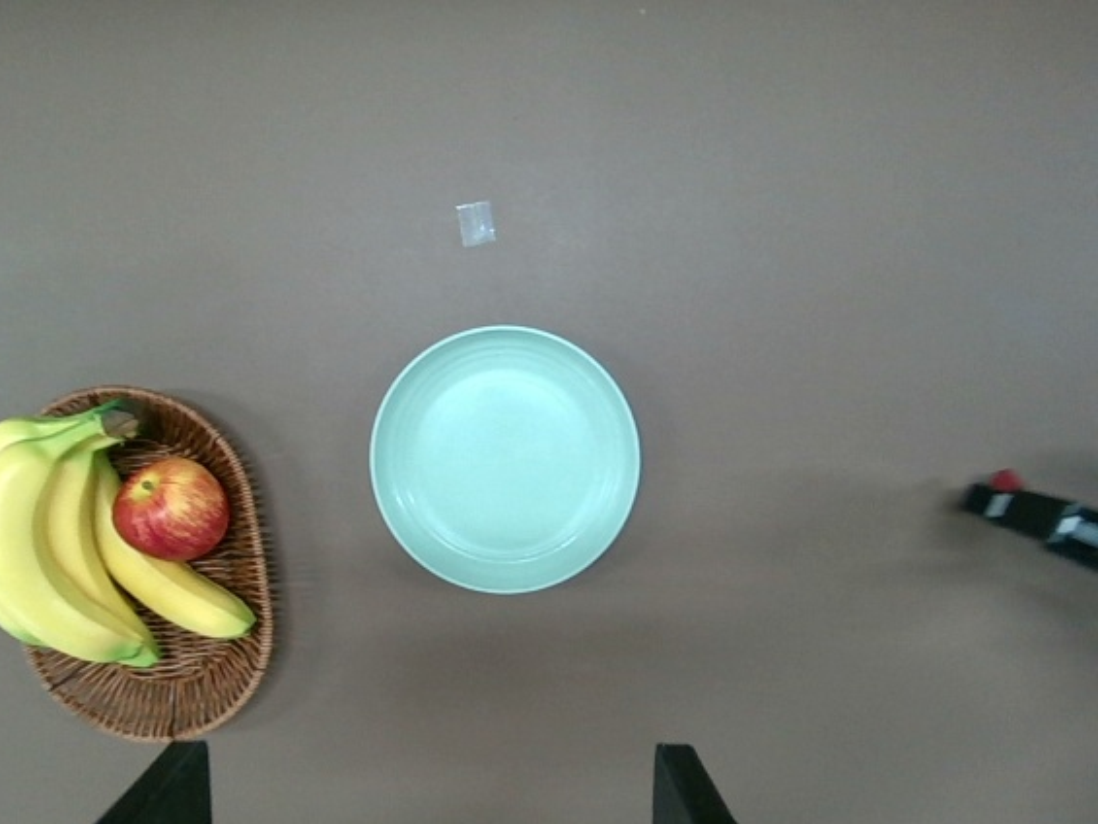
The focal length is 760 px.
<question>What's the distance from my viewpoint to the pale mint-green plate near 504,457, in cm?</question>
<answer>The pale mint-green plate near 504,457 sits about 57.0cm away.</answer>
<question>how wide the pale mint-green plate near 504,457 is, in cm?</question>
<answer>My estimate is 19.6cm.</answer>
